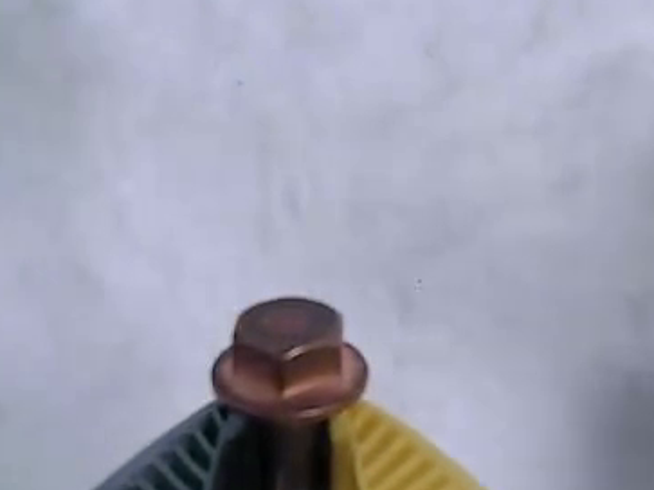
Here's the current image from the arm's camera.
Tell me by how much the spot at [496, 377] is farther from the camera than the spot at [341, 2]. (Unit: cm) -> 4.3
For this image, determine the depth of the copper bolt at [290, 372]. (Unit: cm) -> 11.3
Which is at less depth: the spot at [490, 361] or the white table at [604, 69]? -> white table at [604, 69]
